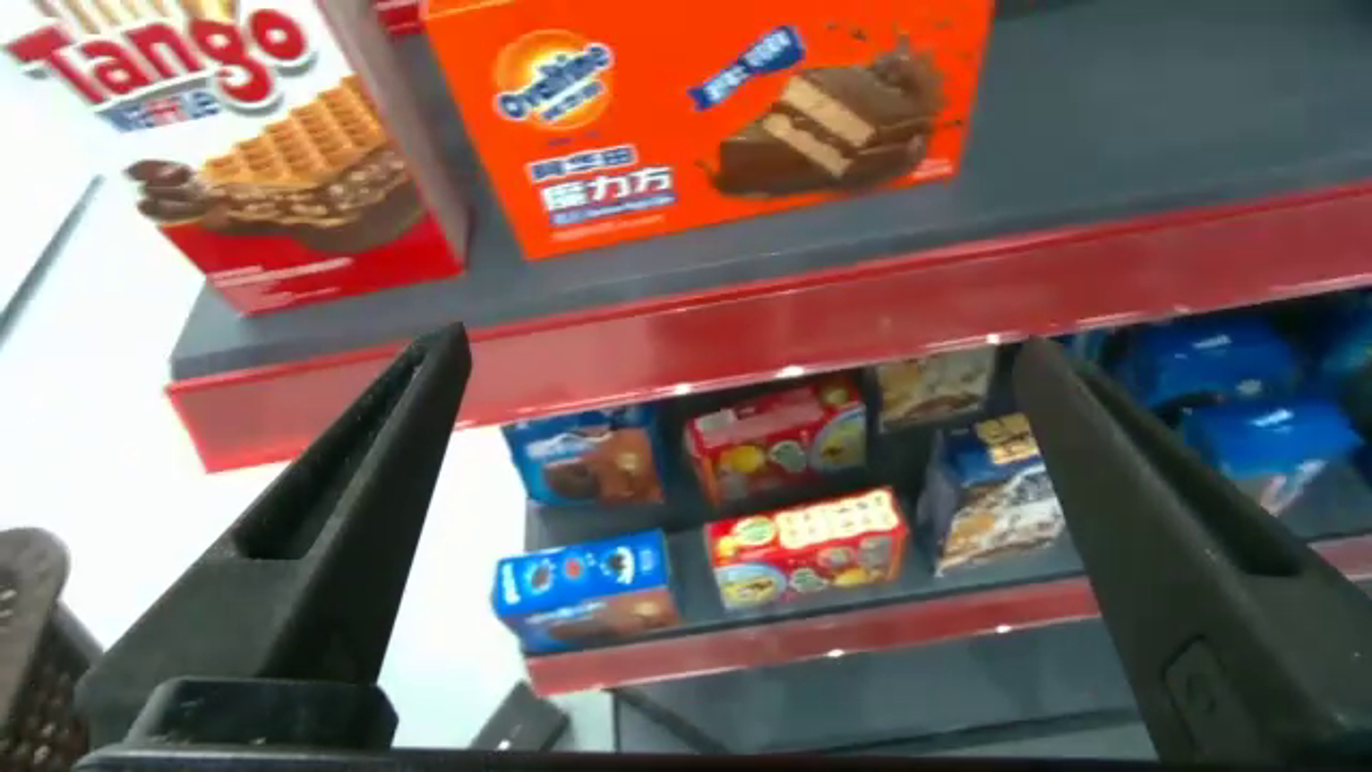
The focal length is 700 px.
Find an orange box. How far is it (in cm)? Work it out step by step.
Location: (755, 108)
Edge pixels: (468, 129), (967, 129)
Apparent size = 967 - 468 = 499 px
Actual size ≈ 16.8 cm
Depth = focal length · actual size / apparent size = 700 · 16.8 / 499 = 23.6 cm
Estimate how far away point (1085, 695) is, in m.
0.854
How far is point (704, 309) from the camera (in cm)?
24.6
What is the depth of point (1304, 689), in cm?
6.7
